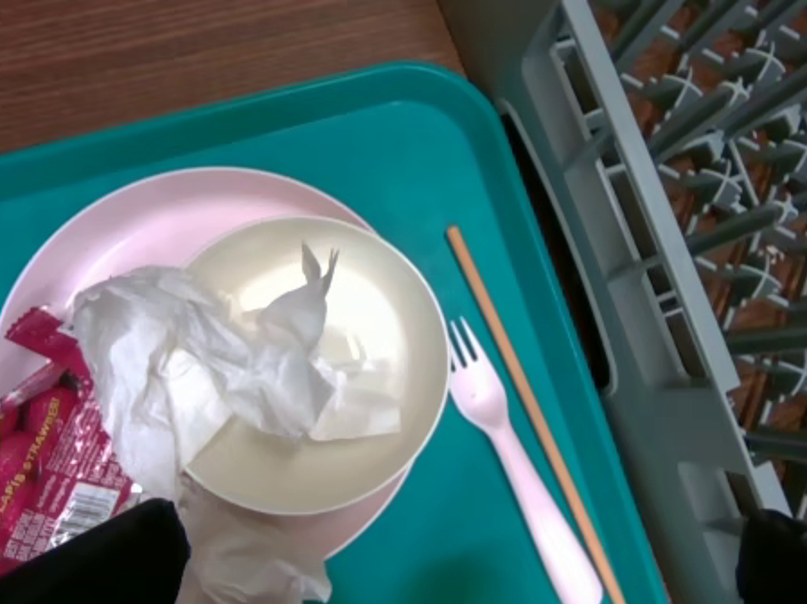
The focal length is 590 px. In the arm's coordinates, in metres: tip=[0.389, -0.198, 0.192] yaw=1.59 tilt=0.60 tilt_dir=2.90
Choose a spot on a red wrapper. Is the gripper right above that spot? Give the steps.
Red wrapper: pixel (33, 484)
Going straight down, the gripper lands at: (397, 448)
Gap right in the picture ≈ -0.143 m
Gap up in the picture ≈ -0.015 m
Picture right, in the arm's axes = (cos(yaw), sin(yaw)) = (cos(1.59), sin(1.59)) = (-0.019, 1.000)
Picture up, in the arm's axes = (-sin(yaw), cos(yaw)) = (-1.000, -0.019)
Move = gap right × picture right + gap up × picture up = -0.143 × (-0.019, 1.000) + (-0.015) × (-1.000, -0.019) = (0.018, -0.143) m
Goal = tip + move = (0.389, -0.198) + (0.018, -0.143) = (0.407, -0.341) m
Distance to move = √(0.018² + (-0.143)²) = 0.144 m
Lined up (within 0.02 m)? 0.144 ≥ 0.02, so no
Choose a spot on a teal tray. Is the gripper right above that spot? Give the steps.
Teal tray: pixel (383, 133)
Going straight down, the gripper lands at: (397, 448)
Gap right in the picture ≈ -0.008 m
Gap up in the picture ≈ 0.154 m
Picture right, in the arm's axes = (cos(yaw), sin(yaw)) = (cos(1.59), sin(1.59)) = (-0.019, 1.000)
Picture up, in the arm's axes = (-sin(yaw), cos(yaw)) = (-1.000, -0.019)
Move = gap right × picture right + gap up × picture up = -0.008 × (-0.019, 1.000) + 0.154 × (-1.000, -0.019) = (-0.154, -0.011) m
Goal = tip + move = (0.389, -0.198) + (-0.154, -0.011) = (0.235, -0.209) m
Distance to move = √((-0.154)² + (-0.011)²) = 0.154 m
Lined up (within 0.02 m)? 0.154 ≥ 0.02, so no
